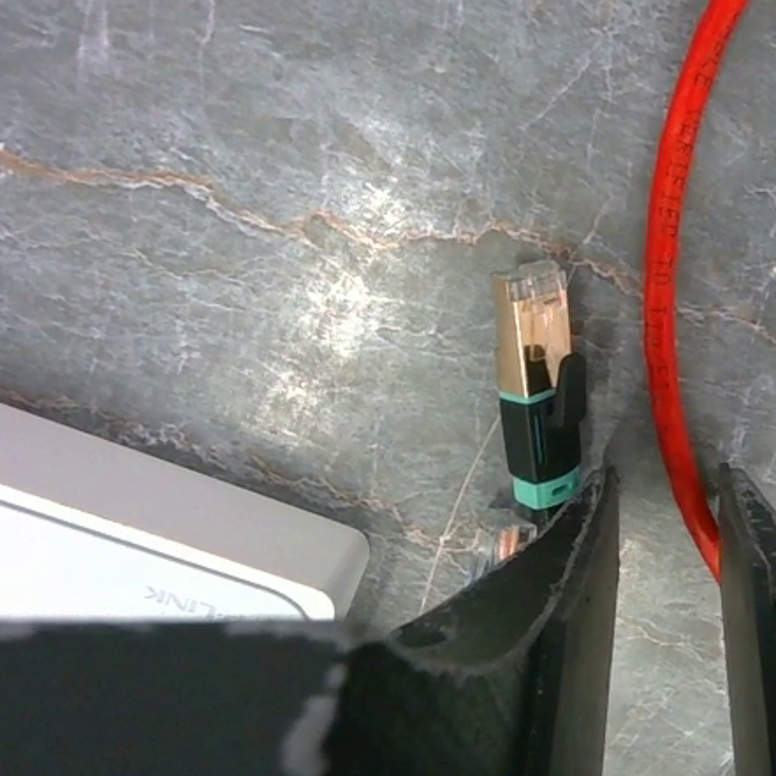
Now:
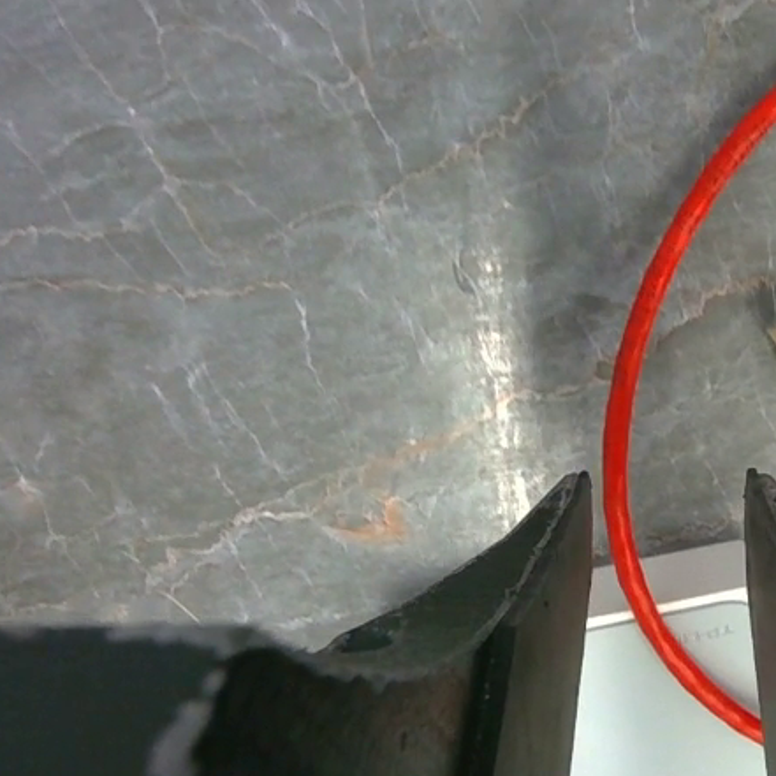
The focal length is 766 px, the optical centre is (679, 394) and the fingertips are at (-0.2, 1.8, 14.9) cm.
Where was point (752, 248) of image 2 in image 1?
[576, 207]
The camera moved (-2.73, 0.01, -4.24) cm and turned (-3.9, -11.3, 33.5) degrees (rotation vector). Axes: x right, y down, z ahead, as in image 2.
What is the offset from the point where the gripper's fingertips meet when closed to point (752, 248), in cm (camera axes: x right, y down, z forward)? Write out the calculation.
In image 1: (576, 207)
Lens distortion: small
Corrected for the turn = (576, 207) rotated by (3.9, 11.3, -33.5) degrees = (618, 203)
Parallax in x = 618 - 752 = -134 px
Pixels from centre = 618 - 679 = -61 px
Depth = (focal length × move right - pixels from centre × move ahead) / parallax = (766 × (-2.73) - (-61) × (-4.24)) / (-134) = (-2091.18 - 258.64) / (-134) = -2349.82 / (-134) = 17.5 cm
Right of the camera = (x - centre x) × depth / focal length = (752 - 679) × 17.5 / 766 = 1.7 cm
Down from the camera = (y - centre y) × depth / focal length = (248 - 394) × 17.5 / 766 = -3.3 cm
From the fingertips = (right, down, depth) - fingertips = (1.7, -3.3, 17.5) - (-0.2, 1.8, 14.9) = (1.9, -5.1, 2.6) cm
Is that point where the fingertips would close? no
